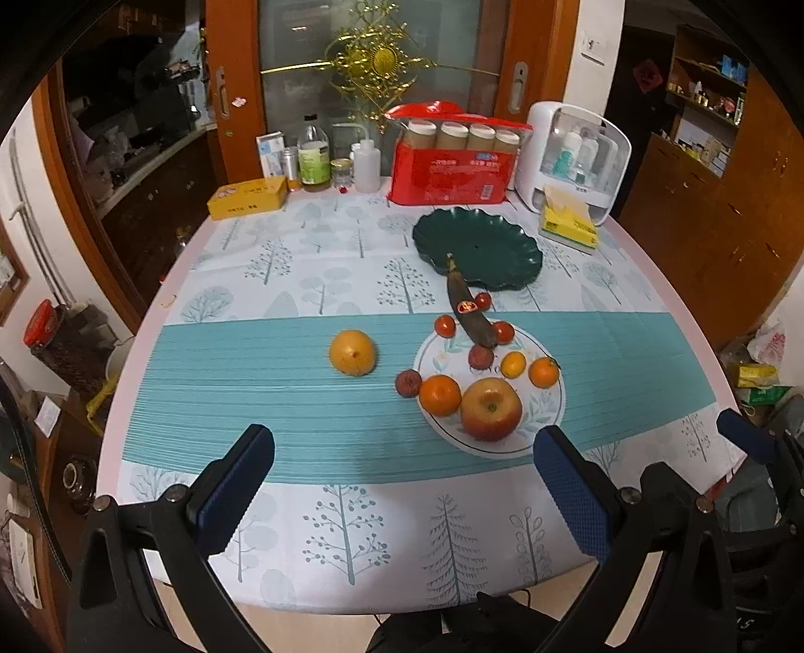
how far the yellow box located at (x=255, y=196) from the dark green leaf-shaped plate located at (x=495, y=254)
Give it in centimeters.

They're about 52 cm apart.

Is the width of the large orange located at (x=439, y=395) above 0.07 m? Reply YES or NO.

NO

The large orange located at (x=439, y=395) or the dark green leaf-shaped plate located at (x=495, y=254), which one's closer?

The large orange is closer.

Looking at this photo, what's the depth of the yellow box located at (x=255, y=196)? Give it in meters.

The yellow box located at (x=255, y=196) sits about 0.57 m away.

